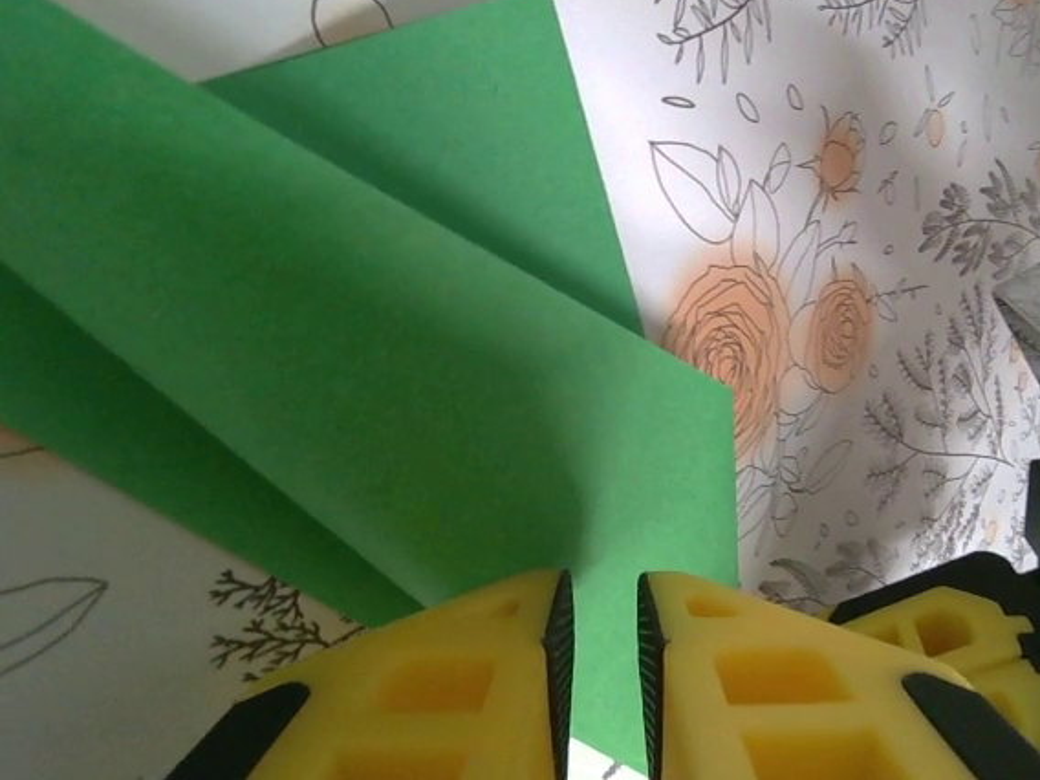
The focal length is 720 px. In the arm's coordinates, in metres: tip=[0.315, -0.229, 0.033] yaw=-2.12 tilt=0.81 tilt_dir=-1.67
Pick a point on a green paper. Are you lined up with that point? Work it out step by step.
Green paper: at (473, 427)
Going straight down, the gripper lands at: (546, 573)
Offset right in the image: about -0.012 m
Offset up in the image: about 0.023 m
Image right, in the arm's axes = (cos(yaw), sin(yaw)) = (cos(-2.12), sin(-2.12)) = (-0.522, -0.853)
Image up, in the arm's axes = (-sin(yaw), cos(yaw)) = (0.853, -0.522)
Move = offset right * image right + offset up * image up = -0.012 * (-0.522, -0.853) + 0.023 * (0.853, -0.522) = (0.026, -0.002) m
New position = tip + move = (0.315, -0.229) + (0.026, -0.002) = (0.341, -0.231) m
Distance to move = sqrt(0.026^2 + (-0.002)^2) = 0.026 m
Lined up (within 0.02 m)? 0.026 >= 0.02, so no
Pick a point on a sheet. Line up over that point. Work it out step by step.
Sheet: at (954, 61)
Going straight down, the gripper lands at: (546, 573)
Offset right in the image: about 0.142 m
Offset up in the image: about 0.092 m
Image right, in the arm's axes = (cos(yaw), sin(yaw)) = (cos(-2.12), sin(-2.12)) = (-0.522, -0.853)
Image up, in the arm's axes = (-sin(yaw), cos(yaw)) = (0.853, -0.522)
Move = offset right * image right + offset up * image up = 0.142 * (-0.522, -0.853) + 0.092 * (0.853, -0.522) = (0.004, -0.169) m
New position = tip + move = (0.315, -0.229) + (0.004, -0.169) = (0.319, -0.398) m
Distance to move = sqrt(0.004^2 + (-0.169)^2) = 0.169 m
Lined up already (within 0.02 m)? 0.169 >= 0.02, so no
